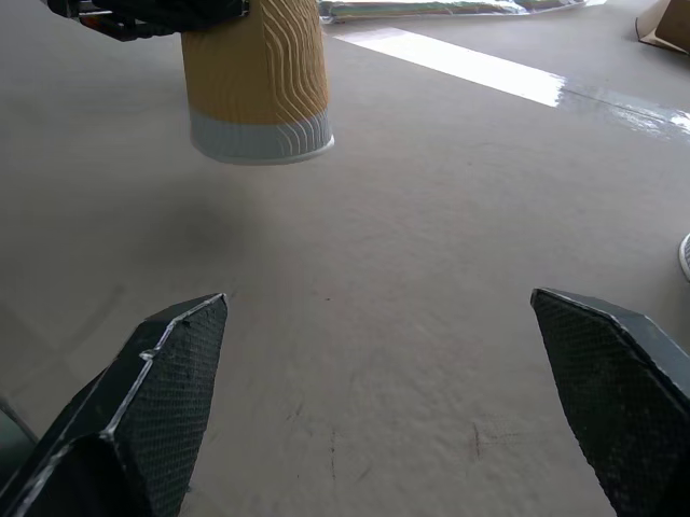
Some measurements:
- Find the difference in distance from the camera, the spot at pixel <576, 39> versus the spot at pixel <456, 165>.
(A) 0.145m
(B) 0.089m
- (A)
- Tell me the distance from the viewpoint to the spot at pixel <423, 289>.
(A) 0.126m
(B) 0.188m
- (B)
- What distance separates the spot at pixel <238, 119> from the camera?
(A) 0.186m
(B) 0.759m
(C) 0.375m
- (A)
- Camera distance of the spot at pixel <382, 470>?
(A) 0.208m
(B) 0.091m
(C) 0.137m
(D) 0.060m
- (C)
- What's the distance to the spot at pixel <104, 333> from the camera position?
(A) 0.172m
(B) 0.664m
(C) 1.305m
(D) 0.337m
- (A)
- Estimate how far from the lens the spot at pixel <643, 394> is.
(A) 0.105m
(B) 0.039m
(C) 0.024m
(D) 0.064m
- (D)
- how far apart the spot at pixel <423, 289> and the spot at pixel <104, 333>
(A) 0.135m
(B) 0.091m
- (A)
